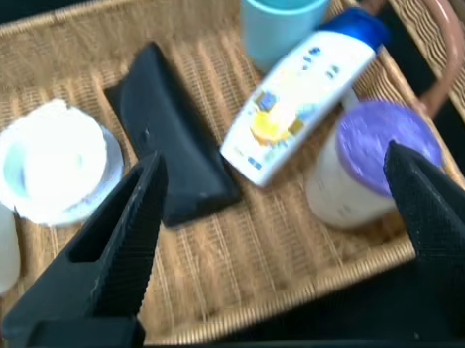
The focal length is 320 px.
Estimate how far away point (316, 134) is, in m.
0.326
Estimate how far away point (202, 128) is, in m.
0.290
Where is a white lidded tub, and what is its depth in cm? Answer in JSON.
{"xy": [53, 165], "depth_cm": 28.5}
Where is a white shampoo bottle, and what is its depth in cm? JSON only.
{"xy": [300, 95], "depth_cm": 24.0}
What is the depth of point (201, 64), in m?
0.350
